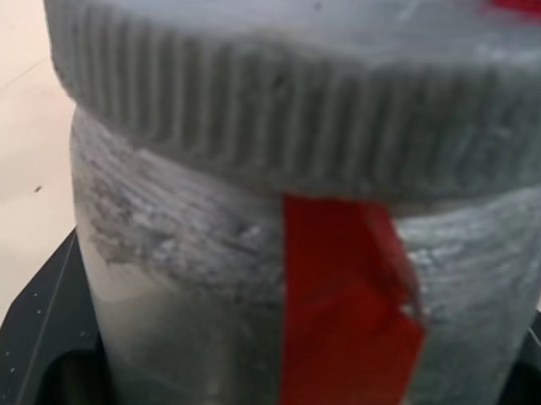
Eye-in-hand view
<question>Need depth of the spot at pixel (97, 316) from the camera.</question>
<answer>Approximately 0.063 m.</answer>
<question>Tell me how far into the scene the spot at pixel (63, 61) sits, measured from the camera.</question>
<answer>The camera is 0.057 m from the spot at pixel (63, 61).</answer>
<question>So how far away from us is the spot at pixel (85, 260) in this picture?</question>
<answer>Roughly 0.061 m from the viewpoint.</answer>
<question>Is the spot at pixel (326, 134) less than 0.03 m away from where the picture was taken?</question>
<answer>No.</answer>
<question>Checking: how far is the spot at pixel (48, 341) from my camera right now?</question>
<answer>Depth: 0.060 m.</answer>
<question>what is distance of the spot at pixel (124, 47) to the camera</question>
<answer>Somewhere near 0.051 m.</answer>
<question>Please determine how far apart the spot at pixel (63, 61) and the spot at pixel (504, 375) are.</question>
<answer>Looks like 0.064 m.</answer>
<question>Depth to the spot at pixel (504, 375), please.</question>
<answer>That's 0.067 m.</answer>
